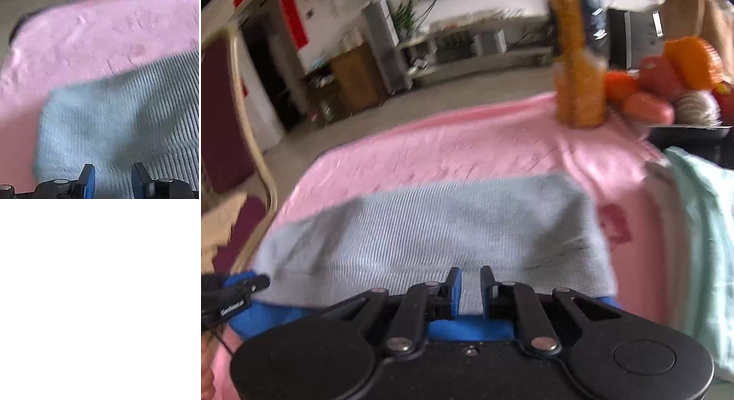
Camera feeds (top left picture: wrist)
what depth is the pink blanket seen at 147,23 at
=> 36.3 cm
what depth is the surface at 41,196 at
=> 8.8 cm
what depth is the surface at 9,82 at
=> 33.2 cm
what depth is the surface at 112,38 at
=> 35.2 cm
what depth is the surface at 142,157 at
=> 17.4 cm
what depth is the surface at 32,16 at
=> 48.0 cm
